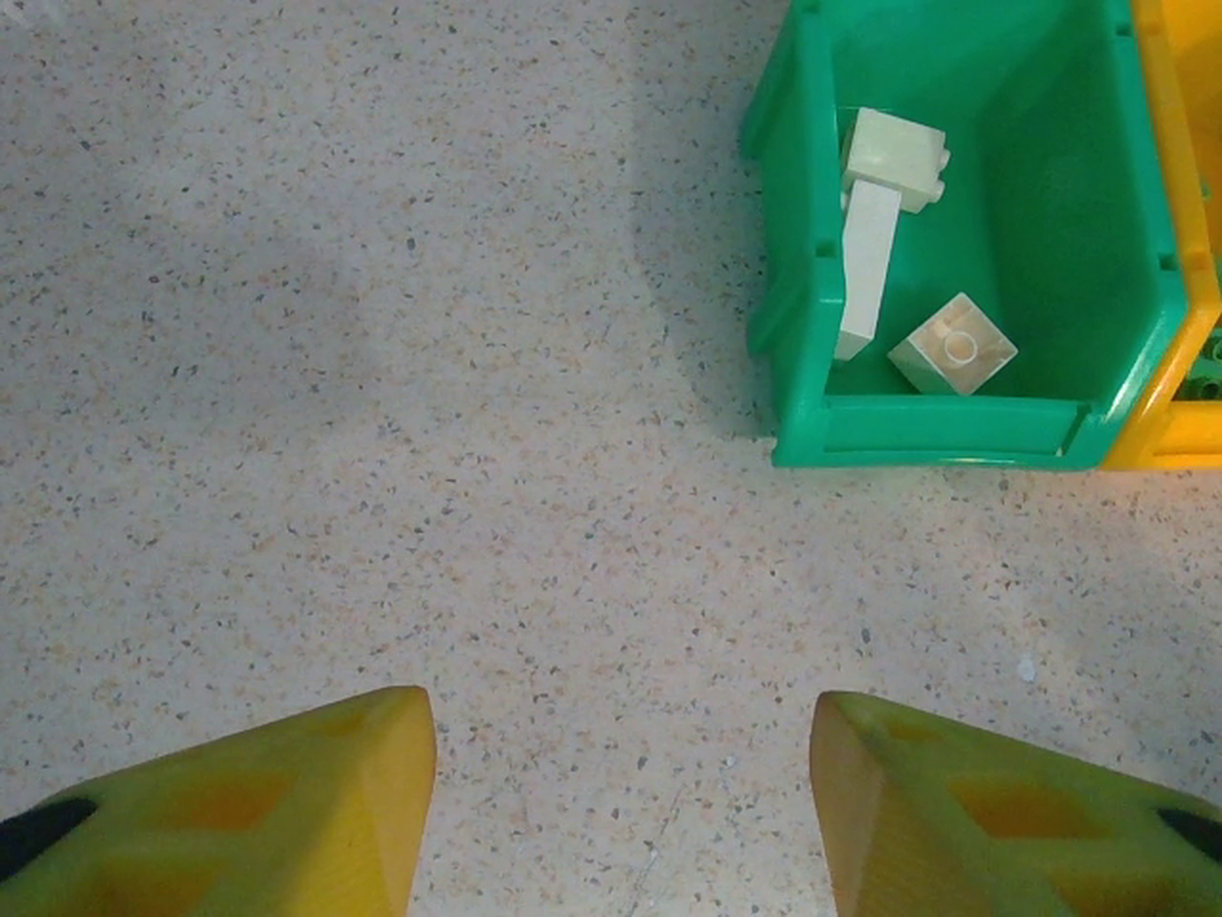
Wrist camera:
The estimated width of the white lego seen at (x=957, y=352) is 3.7 centimetres.
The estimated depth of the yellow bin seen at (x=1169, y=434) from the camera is 26.1 centimetres.
